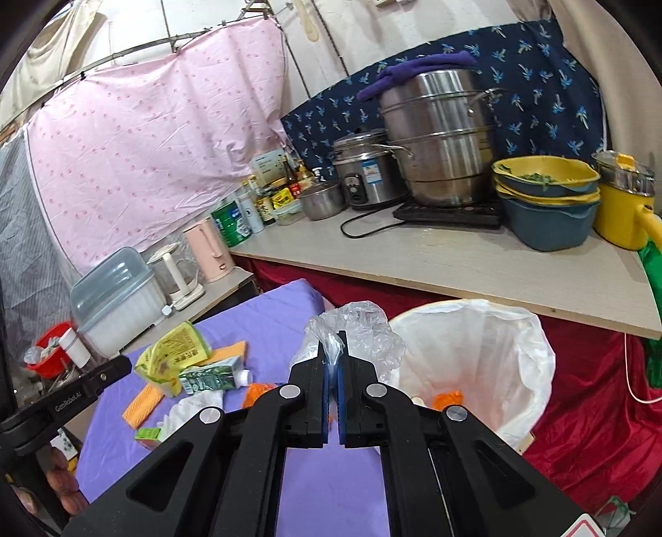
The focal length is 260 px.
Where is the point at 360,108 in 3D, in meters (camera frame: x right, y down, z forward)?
(0.113, -0.684, 0.865)

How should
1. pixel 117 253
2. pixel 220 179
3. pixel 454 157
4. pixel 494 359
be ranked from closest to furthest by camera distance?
pixel 494 359 → pixel 454 157 → pixel 117 253 → pixel 220 179

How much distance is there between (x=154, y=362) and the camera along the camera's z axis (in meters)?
0.348

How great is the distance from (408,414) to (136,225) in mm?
1171

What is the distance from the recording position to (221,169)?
3.516 feet

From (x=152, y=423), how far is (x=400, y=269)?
56.4cm

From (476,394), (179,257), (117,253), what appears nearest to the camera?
(476,394)

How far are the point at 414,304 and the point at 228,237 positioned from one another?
2.816ft

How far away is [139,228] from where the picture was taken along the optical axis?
0.842 metres

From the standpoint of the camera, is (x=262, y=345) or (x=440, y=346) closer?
(x=440, y=346)

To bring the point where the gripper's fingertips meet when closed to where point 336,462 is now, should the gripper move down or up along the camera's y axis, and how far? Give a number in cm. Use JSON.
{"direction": "down", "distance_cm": 17.4}

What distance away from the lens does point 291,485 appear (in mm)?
219

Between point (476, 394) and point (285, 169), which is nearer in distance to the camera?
point (476, 394)

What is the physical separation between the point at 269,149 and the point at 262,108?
9.59 inches

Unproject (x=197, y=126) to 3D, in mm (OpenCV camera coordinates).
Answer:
(-633, -709, 924)

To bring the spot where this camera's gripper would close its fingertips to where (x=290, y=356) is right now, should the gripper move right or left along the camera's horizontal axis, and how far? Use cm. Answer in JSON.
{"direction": "left", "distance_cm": 7.3}

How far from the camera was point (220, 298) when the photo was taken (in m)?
0.813

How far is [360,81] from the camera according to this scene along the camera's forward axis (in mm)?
781

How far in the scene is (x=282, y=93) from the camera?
1127 mm

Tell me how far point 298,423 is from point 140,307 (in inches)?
36.98

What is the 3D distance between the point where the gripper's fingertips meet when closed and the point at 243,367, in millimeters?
329

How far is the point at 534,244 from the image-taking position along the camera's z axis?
1.178ft

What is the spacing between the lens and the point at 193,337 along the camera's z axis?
0.413m

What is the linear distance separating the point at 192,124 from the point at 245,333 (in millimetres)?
1025

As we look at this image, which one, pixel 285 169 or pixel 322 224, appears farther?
pixel 285 169

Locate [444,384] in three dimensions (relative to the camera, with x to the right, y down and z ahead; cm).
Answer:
(21.1, 20.2, 42.2)

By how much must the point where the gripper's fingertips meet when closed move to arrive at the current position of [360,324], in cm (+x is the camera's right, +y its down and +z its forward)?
(1.6, -0.9, 2.1)
